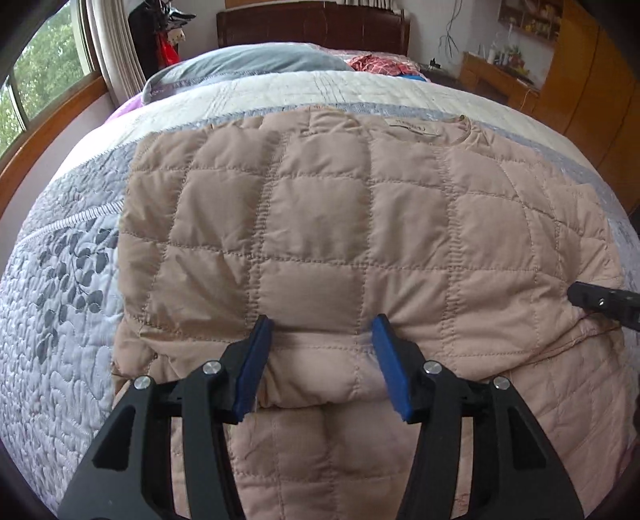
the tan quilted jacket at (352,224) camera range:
121 mm
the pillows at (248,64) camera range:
517 mm
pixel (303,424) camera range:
98 mm
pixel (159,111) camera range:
315 mm
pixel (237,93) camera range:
318 mm
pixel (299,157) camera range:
136 mm
